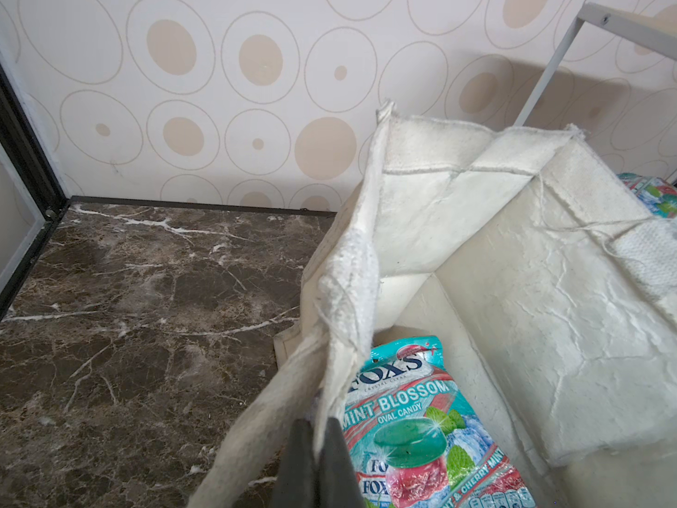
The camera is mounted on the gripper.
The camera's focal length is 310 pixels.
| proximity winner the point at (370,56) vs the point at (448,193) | the point at (448,193) |
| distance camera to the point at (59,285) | 36.0 cm |
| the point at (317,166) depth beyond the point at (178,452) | 25.8 cm |
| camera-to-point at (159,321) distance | 36.1 cm |
